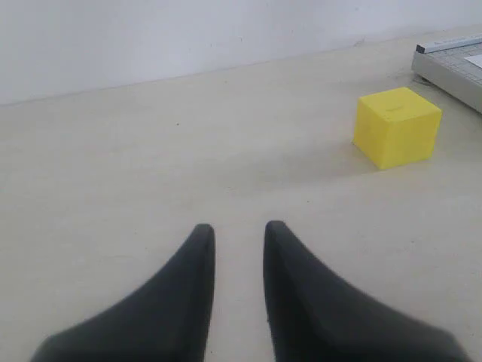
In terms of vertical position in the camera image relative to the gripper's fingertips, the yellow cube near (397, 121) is further up.
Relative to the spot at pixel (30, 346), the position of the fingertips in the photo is higher.
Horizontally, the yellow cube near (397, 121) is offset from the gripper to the right.
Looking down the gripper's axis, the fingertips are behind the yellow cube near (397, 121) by 26 centimeters.
